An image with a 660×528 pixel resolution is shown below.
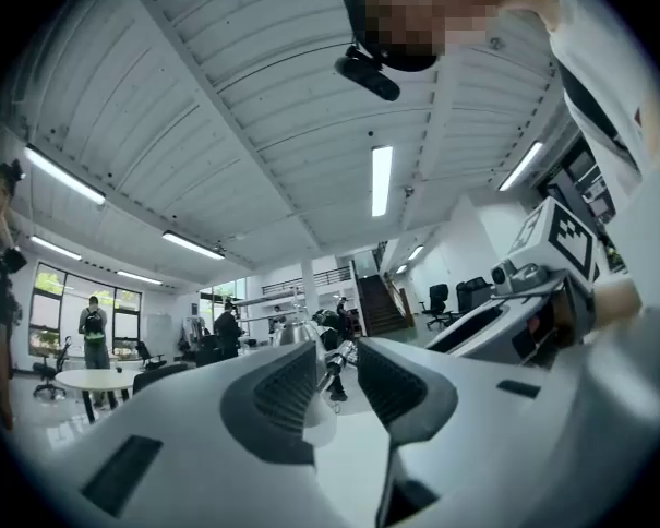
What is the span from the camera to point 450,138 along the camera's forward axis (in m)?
1.517

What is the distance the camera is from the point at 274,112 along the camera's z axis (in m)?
1.146

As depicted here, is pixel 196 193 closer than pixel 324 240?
Yes

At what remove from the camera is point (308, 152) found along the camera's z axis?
63.71 inches

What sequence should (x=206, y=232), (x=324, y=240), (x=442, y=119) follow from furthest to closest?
(x=324, y=240) → (x=206, y=232) → (x=442, y=119)

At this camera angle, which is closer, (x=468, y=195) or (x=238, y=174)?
(x=238, y=174)

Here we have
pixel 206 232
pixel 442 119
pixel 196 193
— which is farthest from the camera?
pixel 206 232

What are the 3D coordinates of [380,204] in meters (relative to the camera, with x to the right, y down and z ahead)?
(0.717, -0.857, 2.218)

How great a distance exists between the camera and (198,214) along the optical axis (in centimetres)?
197.2

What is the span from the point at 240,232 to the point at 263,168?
55.28 inches

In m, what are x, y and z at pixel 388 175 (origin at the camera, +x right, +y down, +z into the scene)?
(0.680, -1.040, 1.704)

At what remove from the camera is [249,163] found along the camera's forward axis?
1439mm

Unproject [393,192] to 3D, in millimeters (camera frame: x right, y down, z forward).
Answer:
(1045, -1191, 2487)

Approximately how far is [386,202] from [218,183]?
7.248ft

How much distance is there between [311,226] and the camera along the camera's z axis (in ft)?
9.752

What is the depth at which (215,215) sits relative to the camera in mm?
2097

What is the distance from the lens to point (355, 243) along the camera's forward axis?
3560 millimetres

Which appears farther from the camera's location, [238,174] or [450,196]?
[450,196]

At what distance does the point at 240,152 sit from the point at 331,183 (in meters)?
1.206

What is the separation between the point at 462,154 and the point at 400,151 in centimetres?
108.0

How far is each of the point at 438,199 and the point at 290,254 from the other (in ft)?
10.922

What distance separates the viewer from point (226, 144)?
125.9cm

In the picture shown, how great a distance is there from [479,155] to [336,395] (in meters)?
4.234
